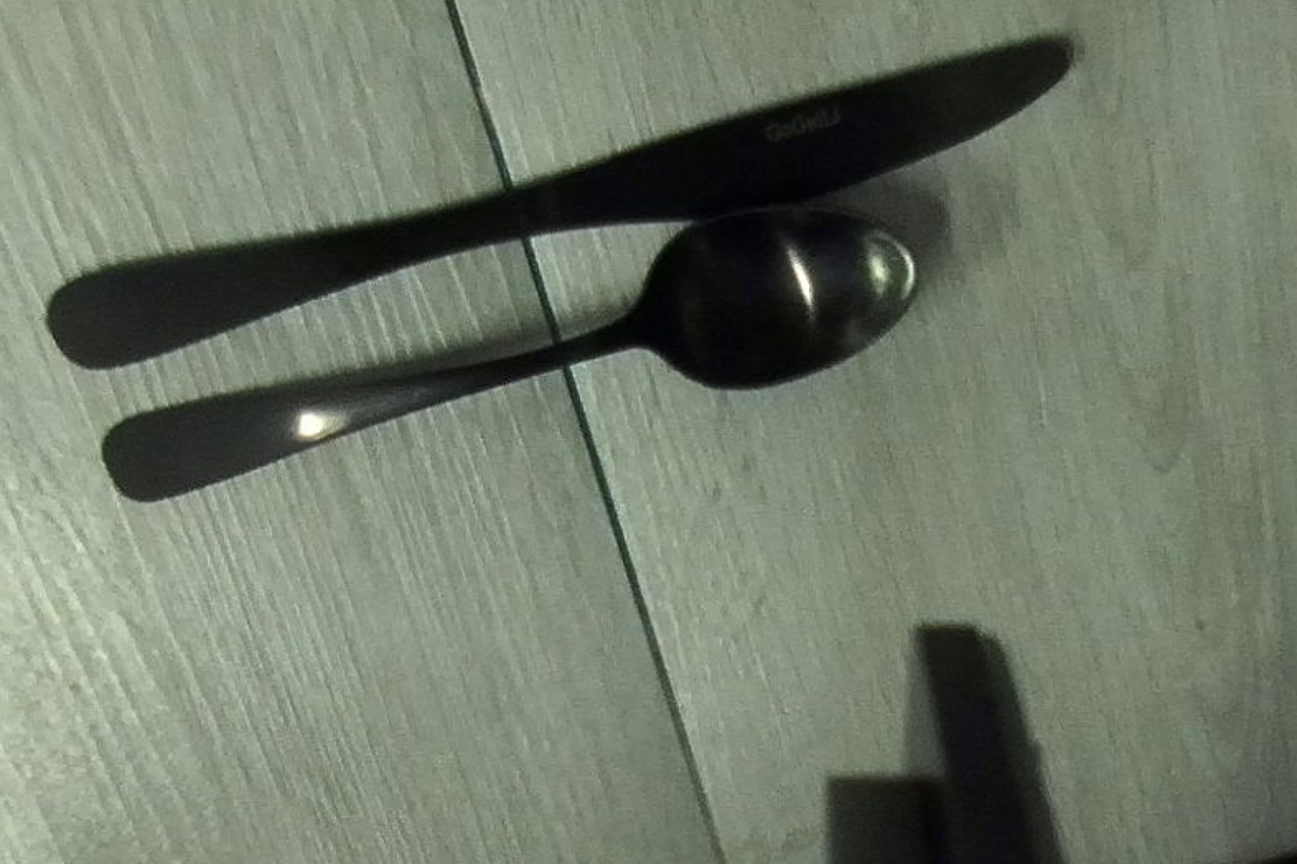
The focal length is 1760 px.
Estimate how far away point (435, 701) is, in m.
0.448
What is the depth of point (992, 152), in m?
0.413
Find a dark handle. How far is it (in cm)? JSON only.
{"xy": [135, 309], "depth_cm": 40.5}
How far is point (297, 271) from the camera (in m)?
0.406
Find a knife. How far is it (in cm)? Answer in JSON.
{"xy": [806, 149], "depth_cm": 40.6}
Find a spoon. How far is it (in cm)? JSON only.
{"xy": [773, 297], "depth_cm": 40.1}
